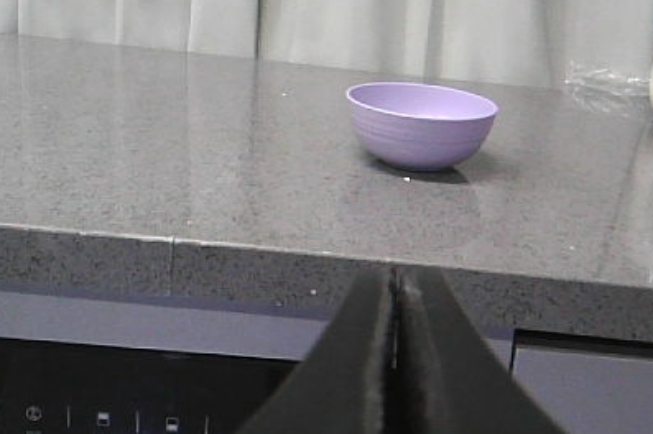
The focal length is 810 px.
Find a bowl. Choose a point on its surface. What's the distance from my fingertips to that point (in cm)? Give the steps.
Where the fingertips would meet: at (400, 328), depth ≈ 12.0 cm
Bowl: at (418, 125), depth ≈ 65.6 cm
Ahead = object depth - fingertip depth = 65.6 - 12.0 = 53.6 cm
Right of the fingertips ≈ 1.5 cm
Down from the fingertips ≈ -3.0 cm
Total distance = √(ahead² + right² + down²) = √(53.6² + 1.5² + (-3.0)²) = 53.7 cm
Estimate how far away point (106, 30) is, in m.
1.148
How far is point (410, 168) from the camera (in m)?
0.695
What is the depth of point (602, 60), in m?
1.165
